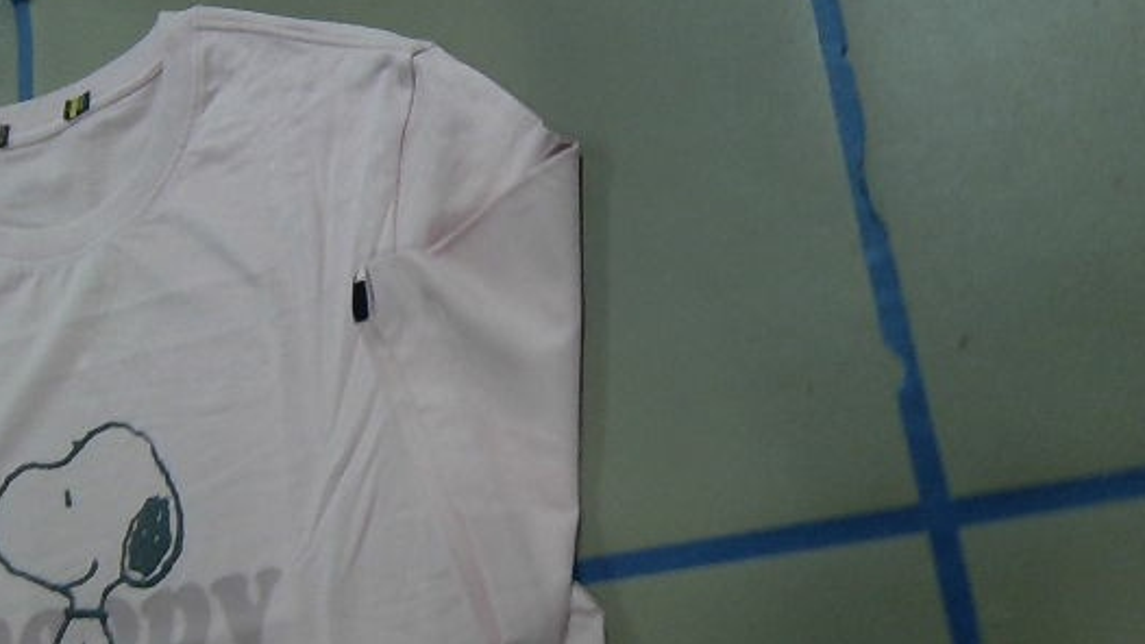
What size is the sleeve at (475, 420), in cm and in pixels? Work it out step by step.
True size ≈ 22.6 cm
Opposite edges: (475, 72), (475, 616)
Size in the image = 616 - 72 = 544 px
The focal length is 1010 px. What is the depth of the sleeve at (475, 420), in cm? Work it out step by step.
Distance from the camera = focal length × true size / size in the image = 1010 × 22.6 / 544 = 42.0 cm
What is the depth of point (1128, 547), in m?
0.322
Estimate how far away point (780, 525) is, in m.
0.360
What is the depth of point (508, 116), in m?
0.423
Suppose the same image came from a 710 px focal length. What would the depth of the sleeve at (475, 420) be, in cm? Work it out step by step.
Distance from the camera = focal length × true size / size in the image = 710 × 22.6 / 544 = 29.5 cm
